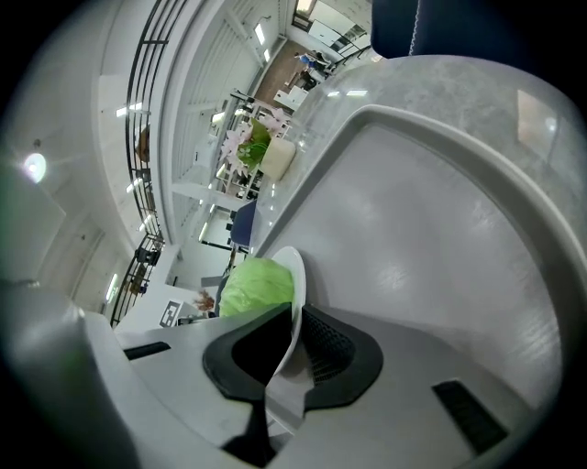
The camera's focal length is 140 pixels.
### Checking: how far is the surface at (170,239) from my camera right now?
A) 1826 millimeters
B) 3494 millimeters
B

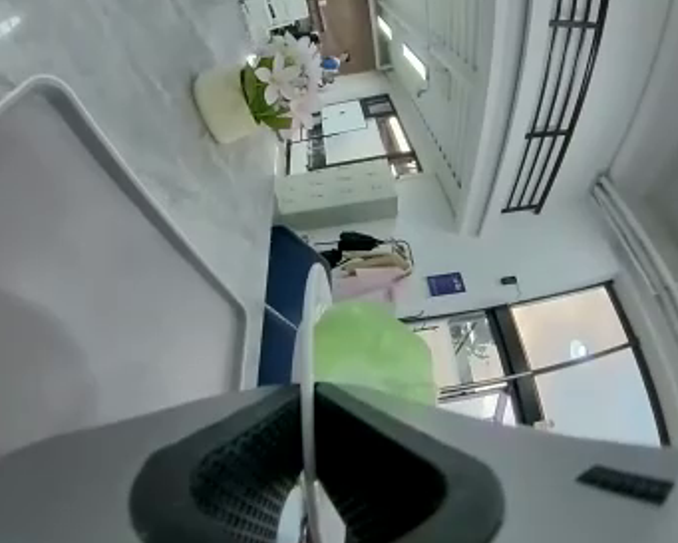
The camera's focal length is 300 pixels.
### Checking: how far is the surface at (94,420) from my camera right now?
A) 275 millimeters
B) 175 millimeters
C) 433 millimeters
B

